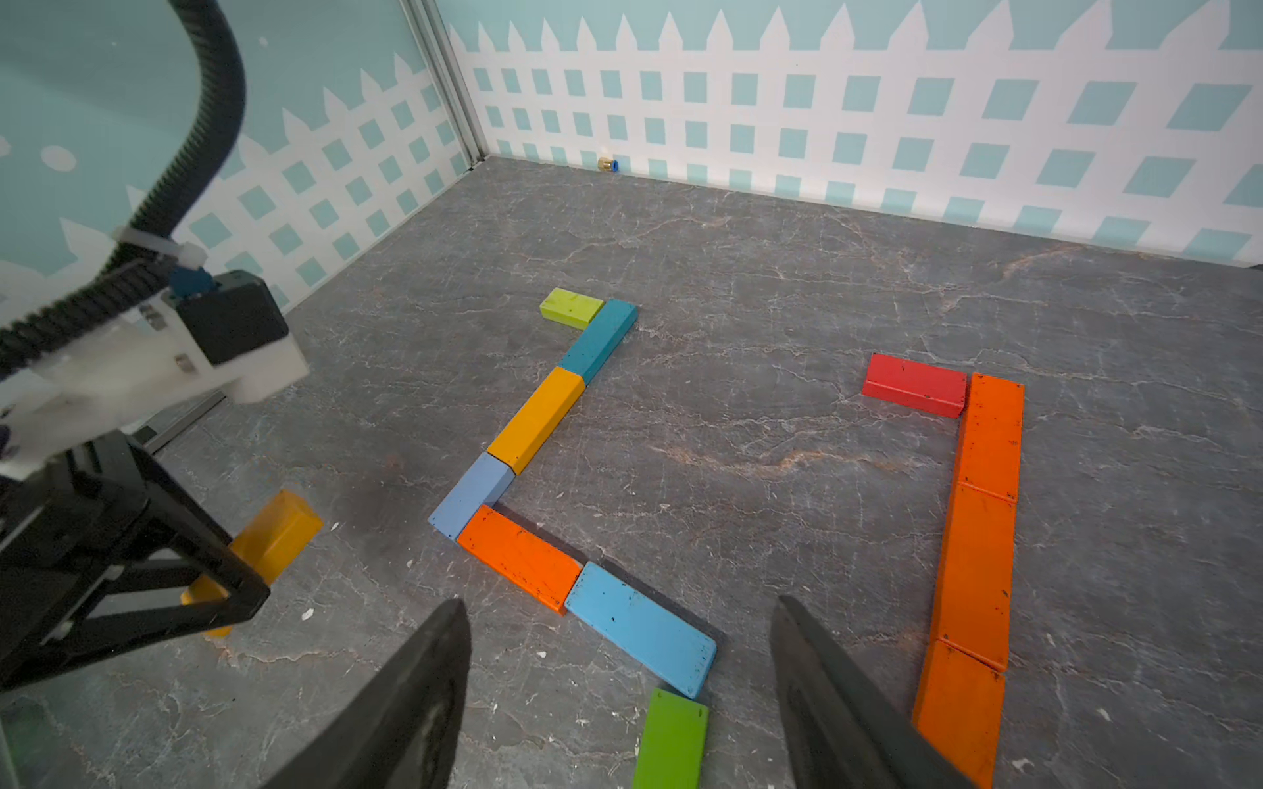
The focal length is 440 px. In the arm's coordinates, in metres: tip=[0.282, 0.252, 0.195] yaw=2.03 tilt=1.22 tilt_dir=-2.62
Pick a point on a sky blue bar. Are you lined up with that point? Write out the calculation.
Sky blue bar: at (646, 631)
Where the gripper would land if lowered vertically: (681, 744)
Error right in the image ≈ -0.015 m
Error up in the image ≈ 0.048 m
Image right, in the arm's axes = (cos(yaw), sin(yaw)) = (cos(2.03), sin(2.03)) = (-0.443, 0.896)
Image up, in the arm's axes = (-sin(yaw), cos(yaw)) = (-0.896, -0.443)
Move = error right * image right + error up * image up = -0.015 * (-0.443, 0.896) + 0.048 * (-0.896, -0.443) = (-0.036, -0.035) m
Target = tip + move = (0.282, 0.252) + (-0.036, -0.035) = (0.246, 0.217) m
Distance to move = sqrt((-0.036)^2 + (-0.035)^2) = 0.050 m
Lined up (within 0.02 m)? 0.050 >= 0.02, so no
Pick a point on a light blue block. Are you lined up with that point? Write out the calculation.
Light blue block: at (480, 488)
Where the gripper would land if lowered vertically: (681, 744)
Error right in the image ≈ -0.133 m
Error up in the image ≈ 0.141 m
Image right, in the arm's axes = (cos(yaw), sin(yaw)) = (cos(2.03), sin(2.03)) = (-0.443, 0.896)
Image up, in the arm's axes = (-sin(yaw), cos(yaw)) = (-0.896, -0.443)
Move = error right * image right + error up * image up = -0.133 * (-0.443, 0.896) + 0.141 * (-0.896, -0.443) = (-0.067, -0.182) m
Target = tip + move = (0.282, 0.252) + (-0.067, -0.182) = (0.215, 0.070) m
Distance to move = sqrt((-0.067)^2 + (-0.182)^2) = 0.194 m
Lined up (within 0.02 m)? 0.194 >= 0.02, so no
